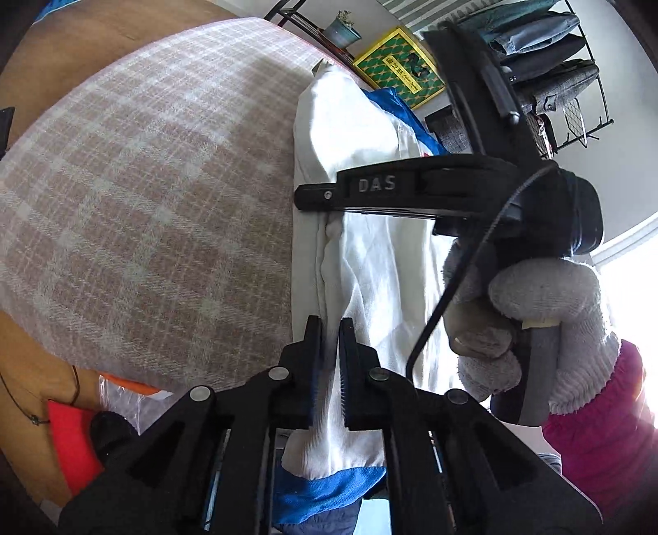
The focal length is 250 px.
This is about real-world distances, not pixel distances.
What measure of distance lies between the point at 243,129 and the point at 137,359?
202mm

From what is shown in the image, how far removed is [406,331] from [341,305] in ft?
0.371

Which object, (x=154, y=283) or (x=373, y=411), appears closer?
(x=373, y=411)

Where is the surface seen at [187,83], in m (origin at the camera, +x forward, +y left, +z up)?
(0.177, 0.142, 0.177)

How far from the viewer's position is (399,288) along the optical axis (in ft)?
0.827

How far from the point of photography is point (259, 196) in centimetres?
18.9

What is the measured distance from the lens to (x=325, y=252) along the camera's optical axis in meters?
0.178

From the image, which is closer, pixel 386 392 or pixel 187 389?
pixel 386 392

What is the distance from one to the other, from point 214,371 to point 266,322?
0.153ft

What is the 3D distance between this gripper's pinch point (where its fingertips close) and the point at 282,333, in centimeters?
4.4

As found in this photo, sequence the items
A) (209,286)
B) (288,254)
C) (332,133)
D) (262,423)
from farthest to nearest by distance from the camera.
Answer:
(332,133) > (288,254) > (209,286) > (262,423)

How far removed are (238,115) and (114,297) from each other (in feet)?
0.631

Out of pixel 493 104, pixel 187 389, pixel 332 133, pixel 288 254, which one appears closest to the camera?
pixel 493 104

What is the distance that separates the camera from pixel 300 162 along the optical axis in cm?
21.4

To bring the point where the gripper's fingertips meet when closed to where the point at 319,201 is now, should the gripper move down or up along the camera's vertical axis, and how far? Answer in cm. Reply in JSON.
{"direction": "up", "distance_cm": 7.8}

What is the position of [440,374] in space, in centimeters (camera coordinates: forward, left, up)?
(25.3, -12.7, -13.2)

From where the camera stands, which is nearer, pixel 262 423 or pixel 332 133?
pixel 262 423

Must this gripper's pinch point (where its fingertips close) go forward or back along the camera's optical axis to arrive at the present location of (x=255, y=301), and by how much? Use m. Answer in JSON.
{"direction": "forward", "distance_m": 0.025}

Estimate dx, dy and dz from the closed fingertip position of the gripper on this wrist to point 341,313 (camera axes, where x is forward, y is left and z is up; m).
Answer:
(0.025, -0.007, 0.002)

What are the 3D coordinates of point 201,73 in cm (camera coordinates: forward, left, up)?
(19.2, 13.9, 20.1)

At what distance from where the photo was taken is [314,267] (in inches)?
6.87

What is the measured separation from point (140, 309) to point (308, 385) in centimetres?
10.1

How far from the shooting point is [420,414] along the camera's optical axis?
0.063 metres

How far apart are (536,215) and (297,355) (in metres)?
0.116

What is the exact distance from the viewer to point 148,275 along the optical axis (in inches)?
4.63

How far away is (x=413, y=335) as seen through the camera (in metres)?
0.239

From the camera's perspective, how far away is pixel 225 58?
0.225 metres
